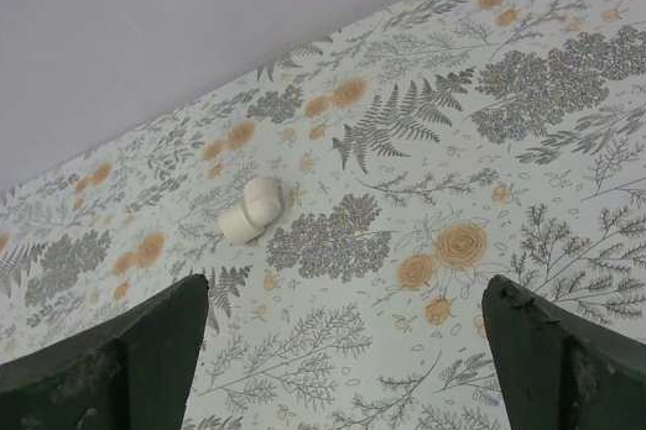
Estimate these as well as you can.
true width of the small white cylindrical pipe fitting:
3.5 cm
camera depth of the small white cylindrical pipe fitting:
45.8 cm
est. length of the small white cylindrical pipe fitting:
7.3 cm
